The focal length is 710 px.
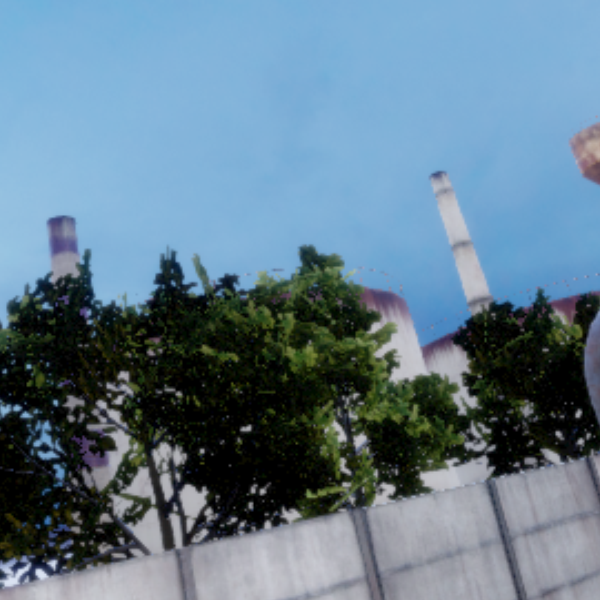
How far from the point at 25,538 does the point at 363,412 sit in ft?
30.8

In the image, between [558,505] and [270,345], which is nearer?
[270,345]

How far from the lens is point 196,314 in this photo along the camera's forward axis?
38.6 feet

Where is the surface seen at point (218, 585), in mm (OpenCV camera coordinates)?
(-1088, 3640, 9434)

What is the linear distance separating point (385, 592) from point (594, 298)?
15.2m

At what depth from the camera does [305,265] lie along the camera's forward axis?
20724 mm

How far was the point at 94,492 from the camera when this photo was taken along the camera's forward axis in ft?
42.9

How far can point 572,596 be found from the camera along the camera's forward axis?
13.0m

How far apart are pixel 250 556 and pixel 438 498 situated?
11.7 ft

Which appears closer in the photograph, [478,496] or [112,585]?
[112,585]

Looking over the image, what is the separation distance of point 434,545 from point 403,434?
7216 mm

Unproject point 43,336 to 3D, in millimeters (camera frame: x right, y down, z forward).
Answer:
(-4886, 675, 13198)

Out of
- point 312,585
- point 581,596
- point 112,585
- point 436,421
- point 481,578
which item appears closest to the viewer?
point 112,585

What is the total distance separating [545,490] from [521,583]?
1844 mm

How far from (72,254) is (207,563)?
70301mm

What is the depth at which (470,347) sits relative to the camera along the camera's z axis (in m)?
24.7

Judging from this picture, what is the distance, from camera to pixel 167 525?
13.1 meters

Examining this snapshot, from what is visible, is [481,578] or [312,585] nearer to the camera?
[312,585]

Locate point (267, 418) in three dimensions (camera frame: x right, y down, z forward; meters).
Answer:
(-0.64, 2.13, 13.17)

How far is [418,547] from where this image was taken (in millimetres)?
11364

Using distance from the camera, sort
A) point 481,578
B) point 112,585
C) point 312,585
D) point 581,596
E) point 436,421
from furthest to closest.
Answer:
point 436,421 > point 581,596 > point 481,578 > point 312,585 > point 112,585

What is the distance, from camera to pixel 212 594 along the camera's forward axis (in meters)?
9.34

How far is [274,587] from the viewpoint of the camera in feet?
32.4
